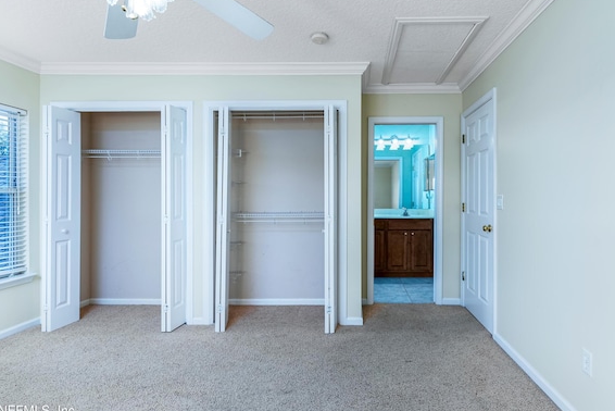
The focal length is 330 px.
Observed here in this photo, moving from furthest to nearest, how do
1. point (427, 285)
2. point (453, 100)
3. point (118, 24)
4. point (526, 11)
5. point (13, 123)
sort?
point (427, 285) > point (453, 100) > point (13, 123) > point (526, 11) > point (118, 24)

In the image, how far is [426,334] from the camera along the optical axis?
2.85 m

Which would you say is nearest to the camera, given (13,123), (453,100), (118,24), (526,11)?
(118,24)

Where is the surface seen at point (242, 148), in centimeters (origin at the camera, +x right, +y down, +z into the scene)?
(-68, -60, 347)

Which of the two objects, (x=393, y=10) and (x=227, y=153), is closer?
(x=393, y=10)

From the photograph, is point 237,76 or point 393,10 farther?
point 237,76

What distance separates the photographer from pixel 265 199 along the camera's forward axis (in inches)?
139

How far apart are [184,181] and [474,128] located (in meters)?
2.81

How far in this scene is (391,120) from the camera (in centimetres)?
357

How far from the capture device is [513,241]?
8.00ft

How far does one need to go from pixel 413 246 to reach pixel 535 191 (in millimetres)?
2667

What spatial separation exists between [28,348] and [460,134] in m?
4.32

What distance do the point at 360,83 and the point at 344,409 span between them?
2531 mm

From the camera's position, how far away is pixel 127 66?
296 centimetres

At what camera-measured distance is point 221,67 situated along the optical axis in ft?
9.76

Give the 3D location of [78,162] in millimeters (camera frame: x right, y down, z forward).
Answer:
(-2135, -401, 3043)

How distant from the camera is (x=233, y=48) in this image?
2651 millimetres

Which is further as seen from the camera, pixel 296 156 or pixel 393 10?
pixel 296 156

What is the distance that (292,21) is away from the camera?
225 cm

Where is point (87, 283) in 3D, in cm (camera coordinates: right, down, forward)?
(-235, 83, 351)

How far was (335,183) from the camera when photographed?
293 cm

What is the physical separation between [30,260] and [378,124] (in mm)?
3605

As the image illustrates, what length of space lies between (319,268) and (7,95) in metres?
3.20
